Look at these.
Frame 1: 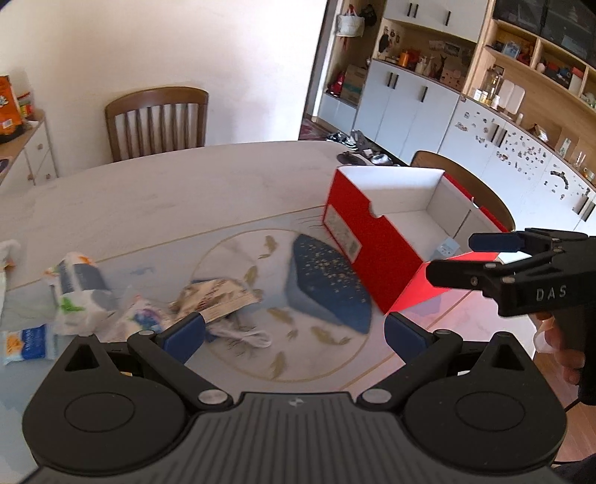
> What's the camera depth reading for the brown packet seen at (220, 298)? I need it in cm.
27.3 cm
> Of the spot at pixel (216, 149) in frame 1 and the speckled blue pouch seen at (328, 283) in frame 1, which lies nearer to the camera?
The speckled blue pouch seen at (328, 283) in frame 1
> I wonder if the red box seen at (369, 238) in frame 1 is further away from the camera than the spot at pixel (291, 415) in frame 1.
Yes
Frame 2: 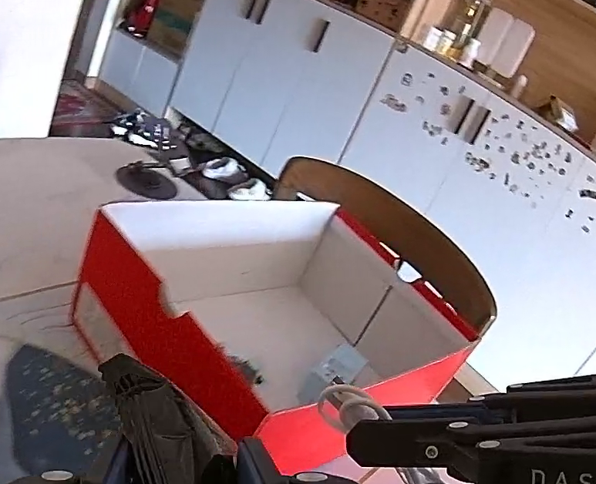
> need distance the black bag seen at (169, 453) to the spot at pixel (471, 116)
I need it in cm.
207.4 cm
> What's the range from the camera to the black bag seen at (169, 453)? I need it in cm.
13.4 cm
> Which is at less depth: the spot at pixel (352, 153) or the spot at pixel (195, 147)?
The spot at pixel (352, 153)
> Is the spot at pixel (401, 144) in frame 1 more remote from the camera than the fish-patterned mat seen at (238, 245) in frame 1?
Yes
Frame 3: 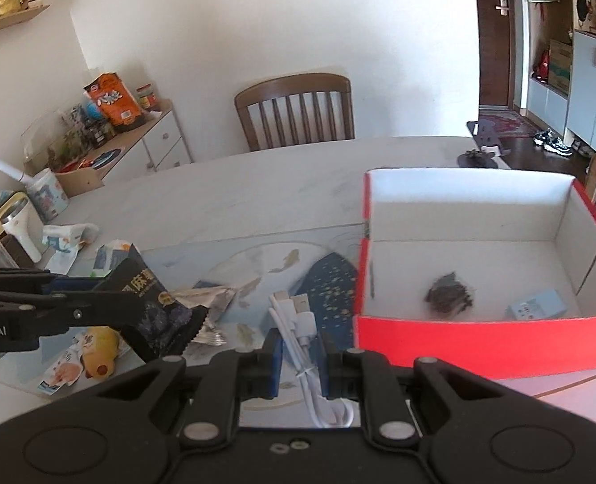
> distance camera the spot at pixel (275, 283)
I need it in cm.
42.8 cm
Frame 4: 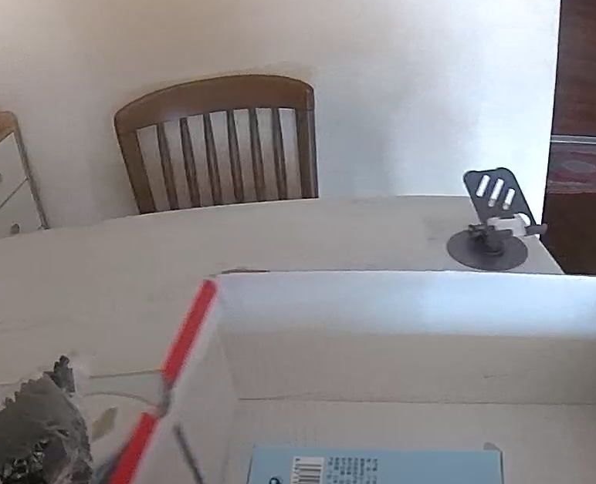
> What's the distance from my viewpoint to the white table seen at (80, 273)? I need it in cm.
63.2 cm
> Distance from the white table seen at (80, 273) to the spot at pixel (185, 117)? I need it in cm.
73.2 cm
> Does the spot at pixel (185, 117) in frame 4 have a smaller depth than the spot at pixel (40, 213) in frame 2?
No
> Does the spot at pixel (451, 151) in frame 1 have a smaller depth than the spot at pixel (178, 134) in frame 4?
No
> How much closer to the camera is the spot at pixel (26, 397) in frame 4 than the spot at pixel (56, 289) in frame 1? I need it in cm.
5.1 cm
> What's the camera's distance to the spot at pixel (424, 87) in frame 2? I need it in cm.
211.1 cm
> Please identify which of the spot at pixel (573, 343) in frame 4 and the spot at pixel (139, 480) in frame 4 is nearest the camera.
The spot at pixel (139, 480) in frame 4
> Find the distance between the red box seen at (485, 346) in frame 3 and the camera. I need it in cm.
22.4 cm
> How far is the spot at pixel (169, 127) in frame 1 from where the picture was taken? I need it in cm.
107.3 cm
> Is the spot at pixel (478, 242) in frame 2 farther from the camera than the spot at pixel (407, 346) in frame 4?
Yes
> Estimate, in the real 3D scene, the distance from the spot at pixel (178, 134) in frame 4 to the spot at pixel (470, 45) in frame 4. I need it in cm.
69.1 cm
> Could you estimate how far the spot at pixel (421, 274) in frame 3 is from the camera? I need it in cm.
38.8 cm
